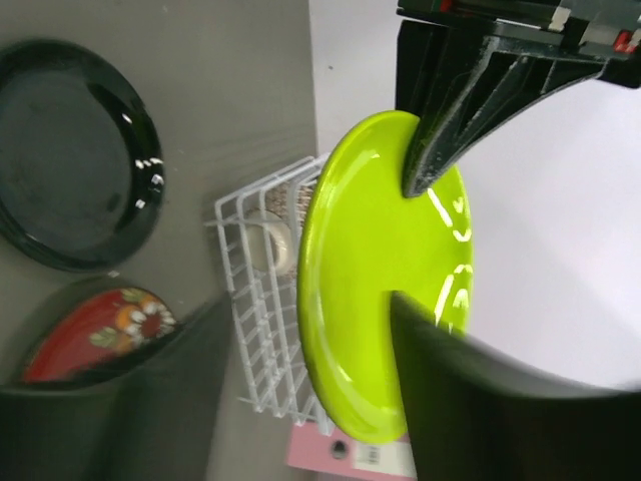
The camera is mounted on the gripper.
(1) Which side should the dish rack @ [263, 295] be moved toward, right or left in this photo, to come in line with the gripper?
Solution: right
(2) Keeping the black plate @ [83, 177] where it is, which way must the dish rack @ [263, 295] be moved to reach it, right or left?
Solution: left
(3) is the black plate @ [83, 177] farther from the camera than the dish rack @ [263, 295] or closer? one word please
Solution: closer
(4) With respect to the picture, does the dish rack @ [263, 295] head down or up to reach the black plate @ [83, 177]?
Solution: up
